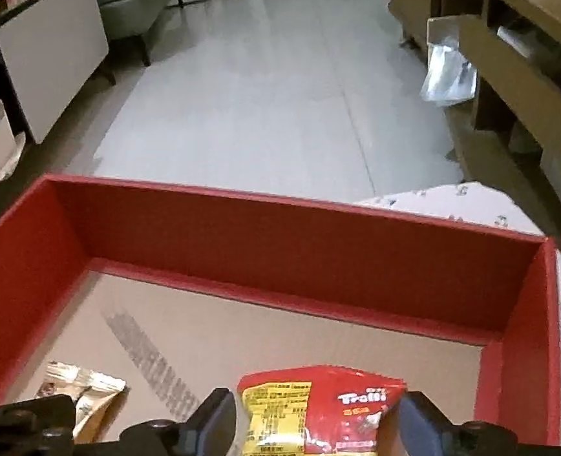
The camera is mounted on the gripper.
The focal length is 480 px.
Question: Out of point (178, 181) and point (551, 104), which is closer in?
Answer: Point (551, 104).

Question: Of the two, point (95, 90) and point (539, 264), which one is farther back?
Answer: Point (95, 90).

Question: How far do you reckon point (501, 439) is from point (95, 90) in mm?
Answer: 1535 mm.

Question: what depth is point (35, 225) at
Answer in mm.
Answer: 265 mm.

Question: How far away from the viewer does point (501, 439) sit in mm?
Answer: 80 mm.

